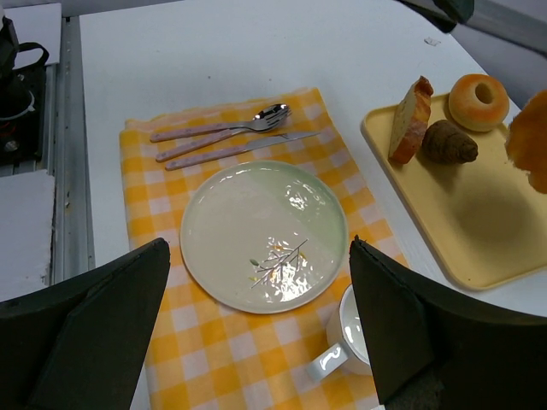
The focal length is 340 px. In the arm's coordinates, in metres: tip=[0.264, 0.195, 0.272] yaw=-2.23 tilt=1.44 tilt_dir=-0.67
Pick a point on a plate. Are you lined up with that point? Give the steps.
Plate: at (265, 239)
Where the gripper would land, going straight down: (254, 345)
Error right in the picture ≈ 0.009 m
Error up in the picture ≈ 0.124 m
Picture right, in the arm's axes = (cos(yaw), sin(yaw)) = (cos(-2.23), sin(-2.23)) = (-0.612, -0.790)
Picture up, in the arm's axes = (-sin(yaw), cos(yaw)) = (0.790, -0.612)
Move = error right × picture right + error up × picture up = 0.009 × (-0.612, -0.790) + 0.124 × (0.790, -0.612) = (0.092, -0.083) m
New position = tip + move = (0.264, 0.195) + (0.092, -0.083) = (0.356, 0.112) m
Distance to move = √(0.092² + (-0.083)²) = 0.124 m
Lined up (within 0.02 m)? 0.124 ≥ 0.02, so no
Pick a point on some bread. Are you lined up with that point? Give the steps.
Bread: at (413, 111)
Where the gripper would land, going straight down: (254, 345)
Error right in the picture ≈ 0.200 m
Error up in the picture ≈ 0.282 m
Picture right, in the arm's axes = (cos(yaw), sin(yaw)) = (cos(-2.23), sin(-2.23)) = (-0.612, -0.790)
Picture up, in the arm's axes = (-sin(yaw), cos(yaw)) = (0.790, -0.612)
Move = error right × picture right + error up × picture up = 0.200 × (-0.612, -0.790) + 0.282 × (0.790, -0.612) = (0.100, -0.331) m
New position = tip + move = (0.264, 0.195) + (0.100, -0.331) = (0.364, -0.136) m
Distance to move = √(0.100² + (-0.331)²) = 0.346 m
Lined up (within 0.02 m)? 0.346 ≥ 0.02, so no
